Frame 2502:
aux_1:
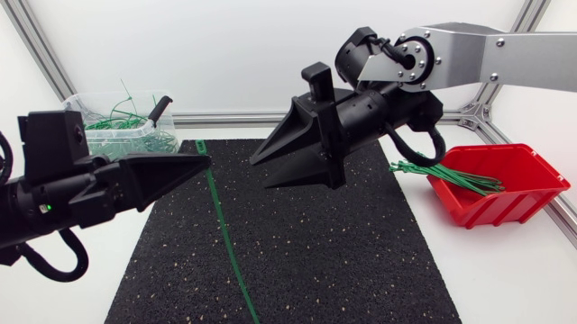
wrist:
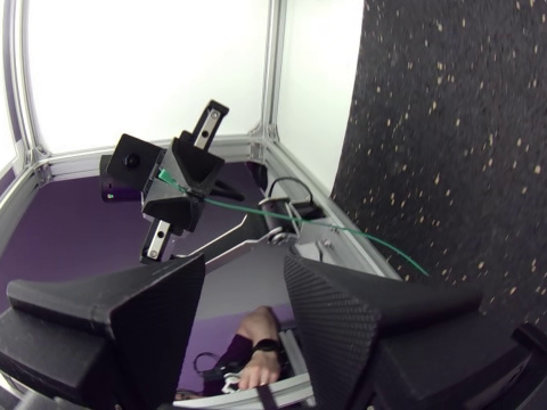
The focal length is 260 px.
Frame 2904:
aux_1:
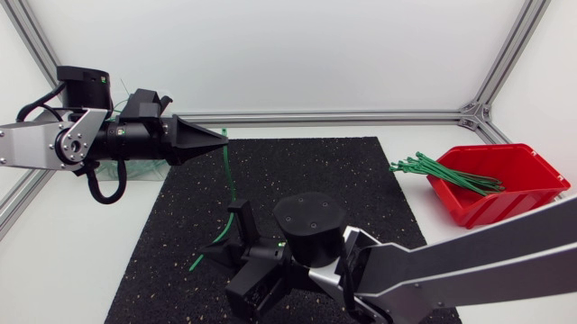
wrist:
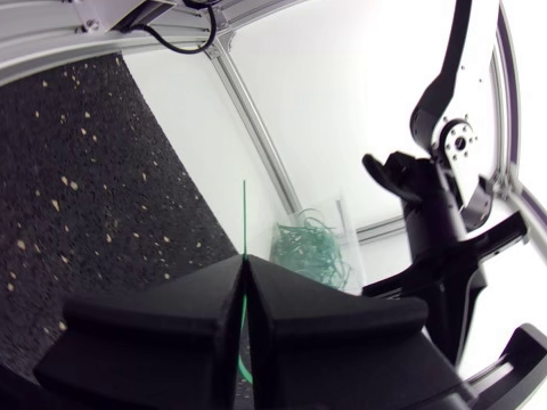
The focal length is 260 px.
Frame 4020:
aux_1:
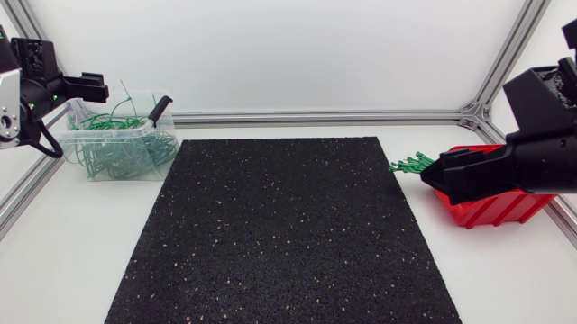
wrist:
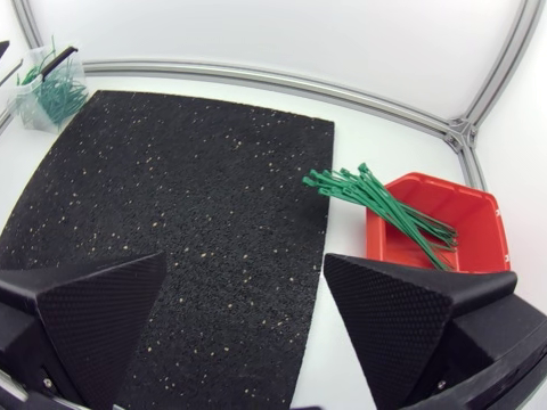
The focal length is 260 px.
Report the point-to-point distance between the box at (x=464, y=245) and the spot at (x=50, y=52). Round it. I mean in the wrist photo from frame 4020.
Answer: My estimate is 1.02 metres.
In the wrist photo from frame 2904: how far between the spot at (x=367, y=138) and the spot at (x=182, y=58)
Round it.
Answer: The distance is about 0.50 metres.
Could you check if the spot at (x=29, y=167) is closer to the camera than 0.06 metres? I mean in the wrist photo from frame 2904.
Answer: No.
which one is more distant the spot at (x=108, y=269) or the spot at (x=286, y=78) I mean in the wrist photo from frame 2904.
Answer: The spot at (x=286, y=78) is further away.
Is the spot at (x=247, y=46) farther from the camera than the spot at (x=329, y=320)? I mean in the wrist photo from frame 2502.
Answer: Yes.
